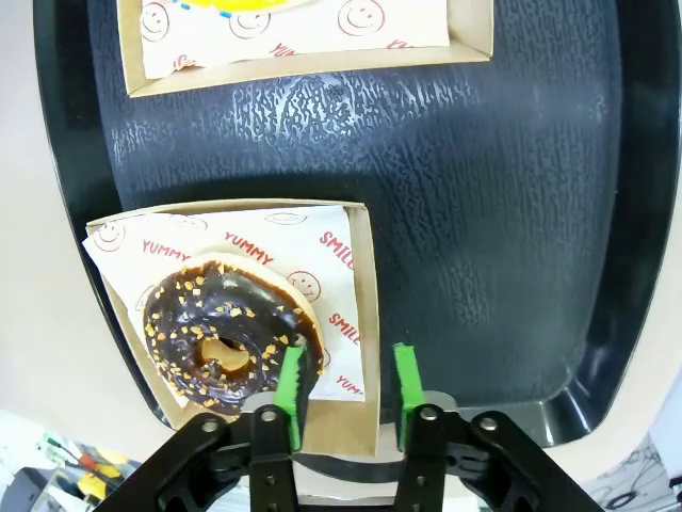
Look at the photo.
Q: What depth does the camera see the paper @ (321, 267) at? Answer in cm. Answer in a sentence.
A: The paper @ (321, 267) appears at a camera distance of 14.3 centimetres.
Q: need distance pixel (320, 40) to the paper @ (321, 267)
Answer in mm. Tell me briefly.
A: Straight-line distance, pixel (320, 40) to the paper @ (321, 267): 86 millimetres.
